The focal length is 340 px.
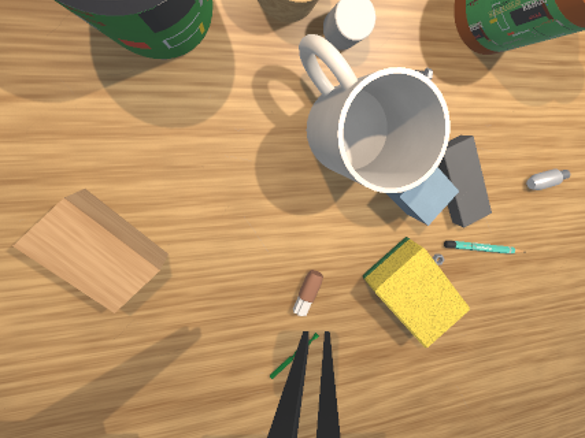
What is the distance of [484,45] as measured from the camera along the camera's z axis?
0.258 metres

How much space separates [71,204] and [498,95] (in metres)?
0.340

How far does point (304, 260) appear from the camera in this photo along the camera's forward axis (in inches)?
11.83

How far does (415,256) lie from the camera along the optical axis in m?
0.279

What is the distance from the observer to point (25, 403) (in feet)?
0.969

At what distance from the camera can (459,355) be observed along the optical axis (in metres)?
0.359

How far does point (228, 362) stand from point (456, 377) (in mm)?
253

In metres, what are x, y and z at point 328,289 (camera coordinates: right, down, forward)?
(0.034, 0.065, 0.312)

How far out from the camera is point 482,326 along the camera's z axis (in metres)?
0.354

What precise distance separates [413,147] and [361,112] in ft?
0.192

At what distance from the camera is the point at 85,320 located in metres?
0.285

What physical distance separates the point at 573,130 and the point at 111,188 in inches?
16.22

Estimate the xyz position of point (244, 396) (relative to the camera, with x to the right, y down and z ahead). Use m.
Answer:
(-0.043, 0.167, 0.327)

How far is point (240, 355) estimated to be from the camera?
0.315 meters
